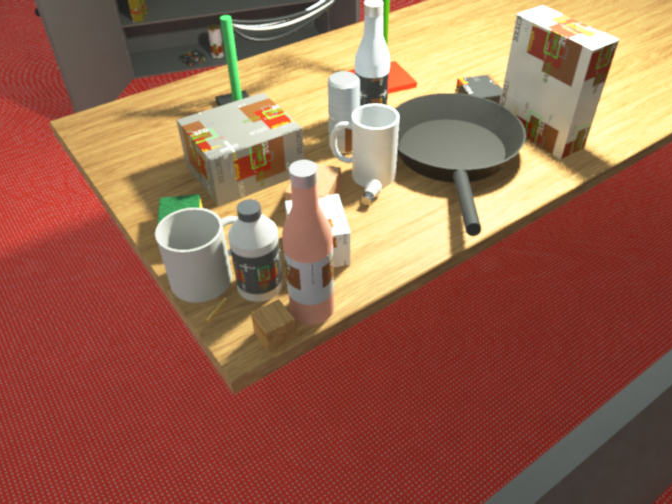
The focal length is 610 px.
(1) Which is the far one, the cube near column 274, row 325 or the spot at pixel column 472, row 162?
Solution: The spot at pixel column 472, row 162.
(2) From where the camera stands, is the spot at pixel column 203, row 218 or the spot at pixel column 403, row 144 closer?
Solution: The spot at pixel column 203, row 218.
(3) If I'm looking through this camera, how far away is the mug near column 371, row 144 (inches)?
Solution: 37.3 inches.
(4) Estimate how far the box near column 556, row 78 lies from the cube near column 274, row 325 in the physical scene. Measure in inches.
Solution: 24.6 inches.
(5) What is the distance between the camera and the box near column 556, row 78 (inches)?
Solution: 39.1 inches.
